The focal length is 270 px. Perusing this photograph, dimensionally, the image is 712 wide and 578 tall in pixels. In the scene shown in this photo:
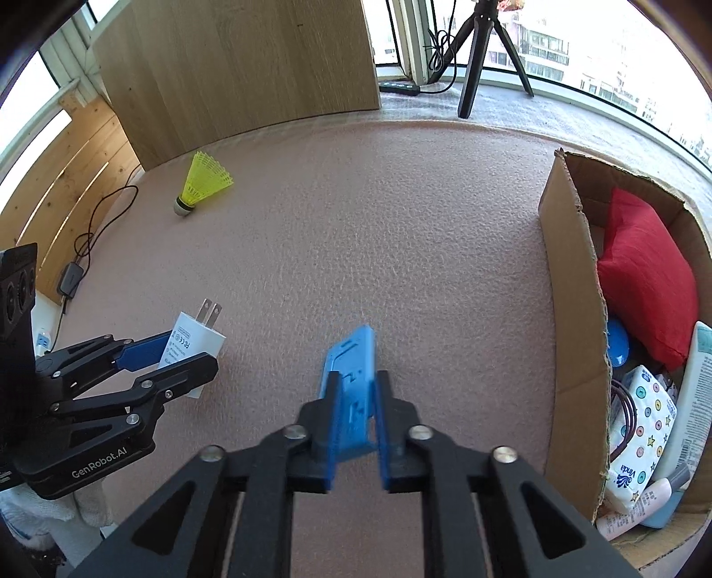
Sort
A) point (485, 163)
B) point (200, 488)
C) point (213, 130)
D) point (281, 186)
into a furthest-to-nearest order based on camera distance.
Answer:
point (213, 130)
point (281, 186)
point (485, 163)
point (200, 488)

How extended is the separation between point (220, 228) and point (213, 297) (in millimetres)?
85

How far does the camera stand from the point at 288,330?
188mm

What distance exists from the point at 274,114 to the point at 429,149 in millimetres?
261

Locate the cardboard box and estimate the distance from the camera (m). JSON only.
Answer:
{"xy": [574, 311], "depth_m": 0.117}

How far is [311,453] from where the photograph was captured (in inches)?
2.88

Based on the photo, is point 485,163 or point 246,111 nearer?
point 485,163

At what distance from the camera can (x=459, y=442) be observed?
136 mm

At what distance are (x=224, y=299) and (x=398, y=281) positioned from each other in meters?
0.143

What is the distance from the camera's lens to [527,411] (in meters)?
0.133

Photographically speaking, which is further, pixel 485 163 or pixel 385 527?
pixel 485 163

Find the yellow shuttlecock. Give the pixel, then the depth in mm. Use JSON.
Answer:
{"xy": [200, 182], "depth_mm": 262}

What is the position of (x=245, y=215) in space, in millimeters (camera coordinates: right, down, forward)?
(-114, -96, 254)

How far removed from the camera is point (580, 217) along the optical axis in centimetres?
10.6

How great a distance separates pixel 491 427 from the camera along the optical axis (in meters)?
0.135

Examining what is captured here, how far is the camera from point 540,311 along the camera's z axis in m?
0.155

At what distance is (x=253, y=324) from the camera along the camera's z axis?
0.197 m

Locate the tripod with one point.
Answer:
[480, 53]

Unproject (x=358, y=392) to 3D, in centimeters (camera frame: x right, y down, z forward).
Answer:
(0.1, 3.7, 11.7)

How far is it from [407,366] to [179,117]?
0.558m
